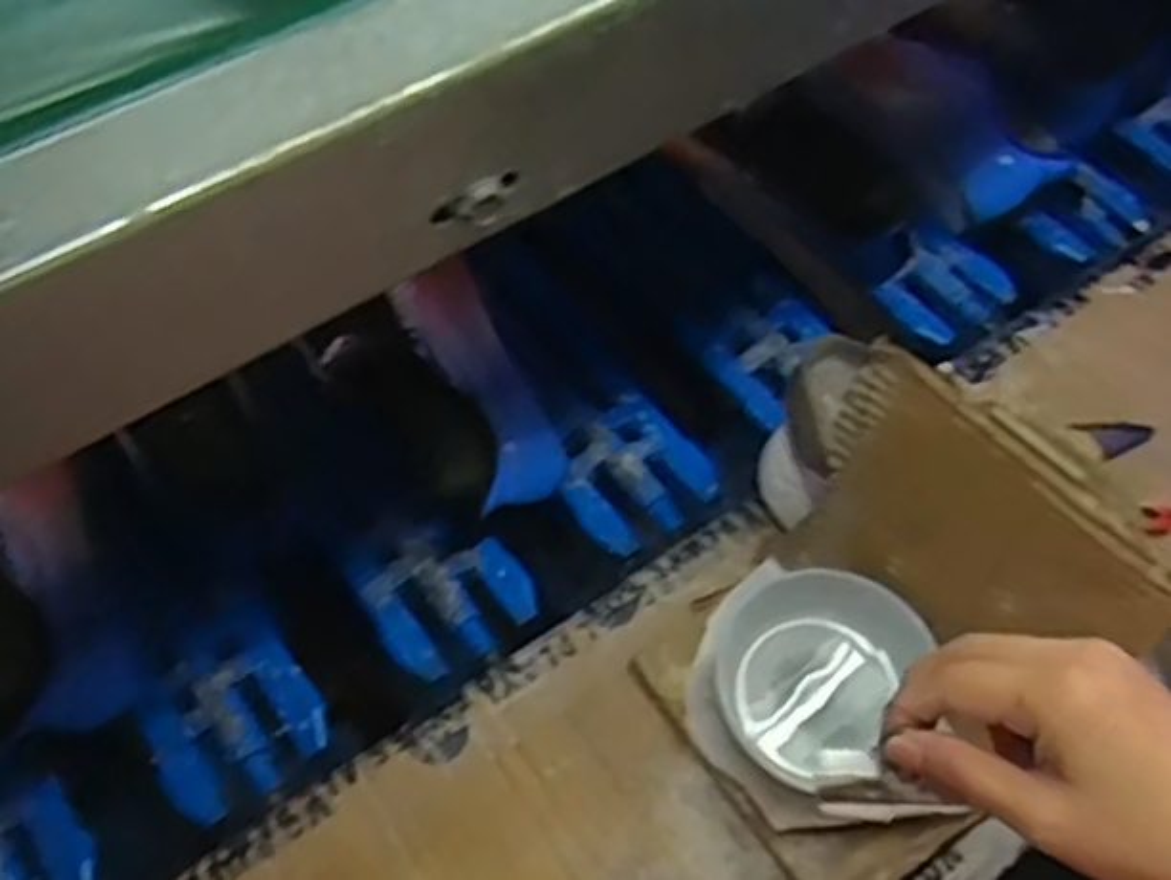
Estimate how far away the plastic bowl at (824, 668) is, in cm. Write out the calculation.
Edge pixels: (813, 568), (813, 793)
Physical size ≈ 11.5 cm
Size in the image = 793 − 568 = 225 px
Focal length ≈ 1130 px
Depth = focal length × physical size / size in the image = 1130 × 11.5 / 225 = 57.8 cm
